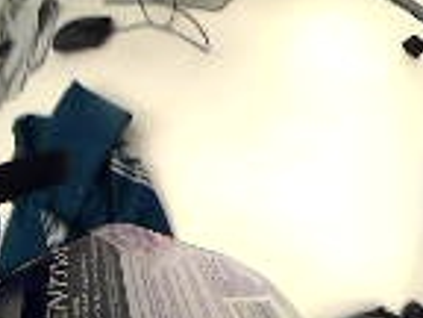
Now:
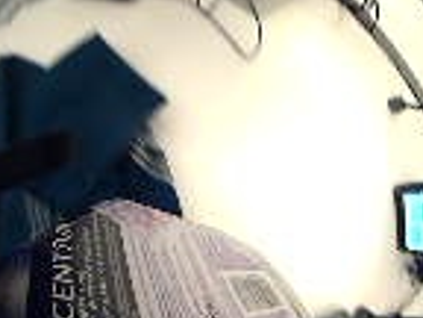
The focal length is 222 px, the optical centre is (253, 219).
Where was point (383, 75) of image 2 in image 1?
[391, 21]
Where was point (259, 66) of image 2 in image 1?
[228, 54]
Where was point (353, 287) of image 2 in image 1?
[400, 275]
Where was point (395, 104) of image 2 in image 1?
[411, 46]
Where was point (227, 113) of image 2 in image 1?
[201, 108]
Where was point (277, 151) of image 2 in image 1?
[260, 130]
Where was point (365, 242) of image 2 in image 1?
[406, 218]
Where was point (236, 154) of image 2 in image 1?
[215, 144]
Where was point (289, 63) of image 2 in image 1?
[261, 40]
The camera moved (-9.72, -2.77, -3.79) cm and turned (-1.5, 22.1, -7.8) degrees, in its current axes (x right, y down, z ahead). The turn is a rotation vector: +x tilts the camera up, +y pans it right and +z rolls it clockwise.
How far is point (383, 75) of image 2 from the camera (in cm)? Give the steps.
Same point in image 1: (391, 21)
Lens distortion: too large to triangulate
Estimated depth ~ 35.5 cm
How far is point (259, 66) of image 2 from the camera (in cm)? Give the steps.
Same point in image 1: (228, 54)
Lens distortion: too large to triangulate
Estimated depth ~ 24.8 cm
